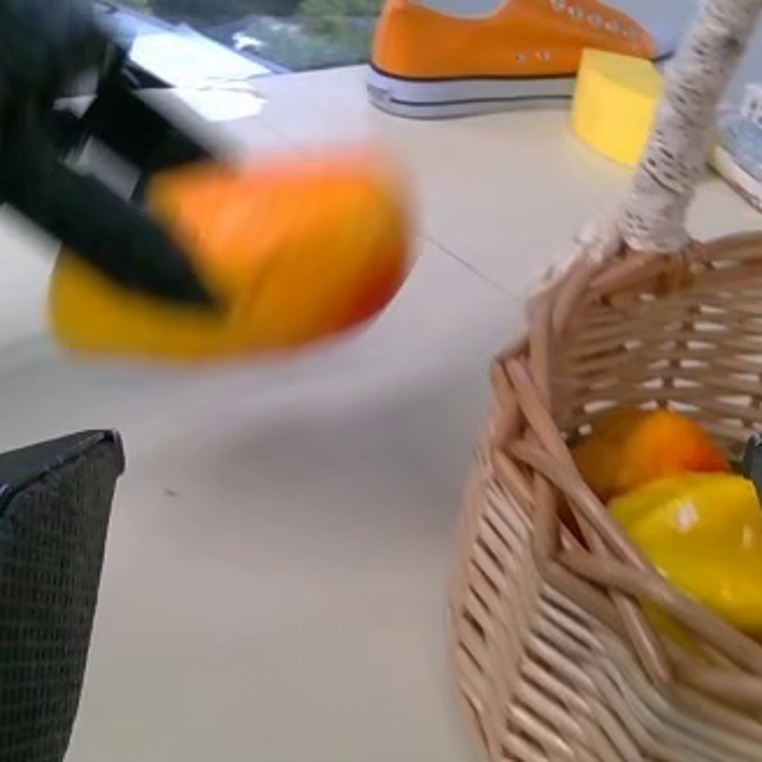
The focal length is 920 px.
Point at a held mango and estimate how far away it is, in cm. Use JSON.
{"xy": [242, 256], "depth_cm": 23.1}
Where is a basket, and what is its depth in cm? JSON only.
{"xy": [732, 642], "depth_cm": 15.6}
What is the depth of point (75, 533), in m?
0.09
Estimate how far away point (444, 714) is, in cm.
25.2
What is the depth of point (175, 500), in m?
0.30
